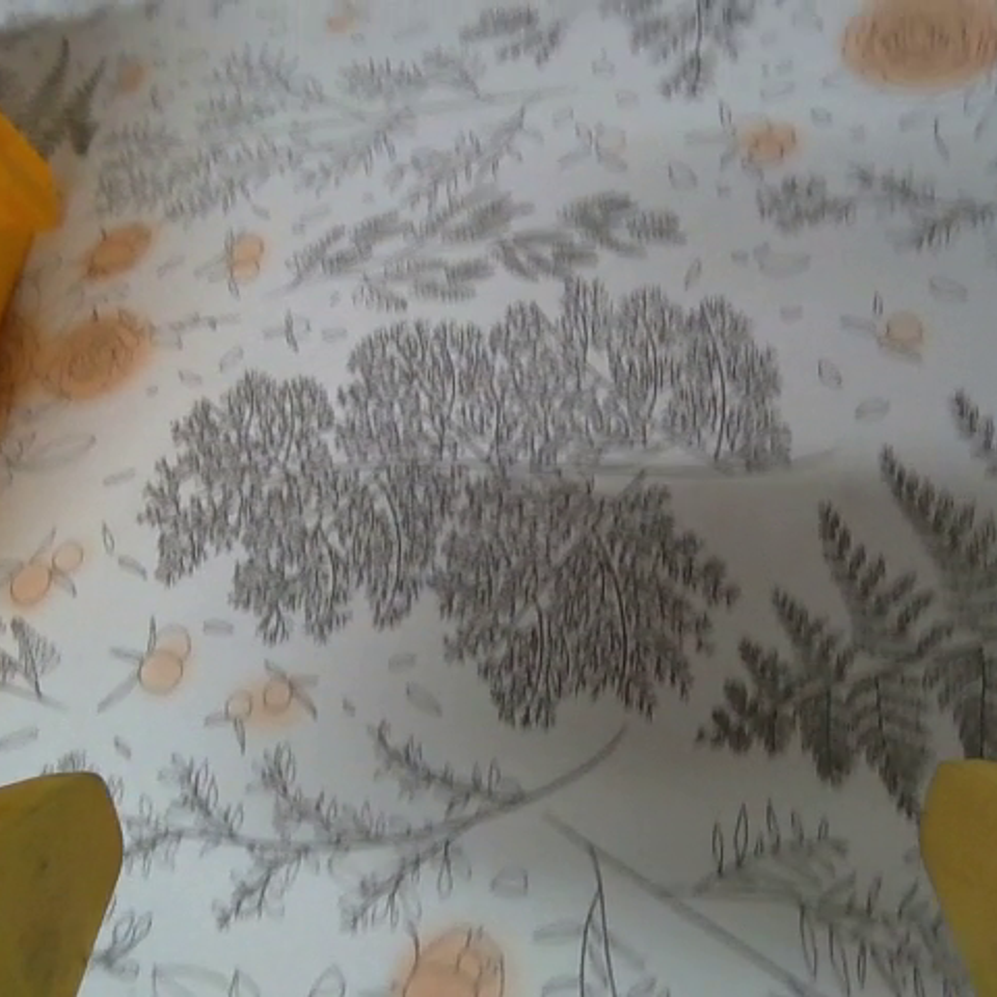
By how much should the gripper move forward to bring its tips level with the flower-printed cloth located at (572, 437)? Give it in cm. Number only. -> 10.4
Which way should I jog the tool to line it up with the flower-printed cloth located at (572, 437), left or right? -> right
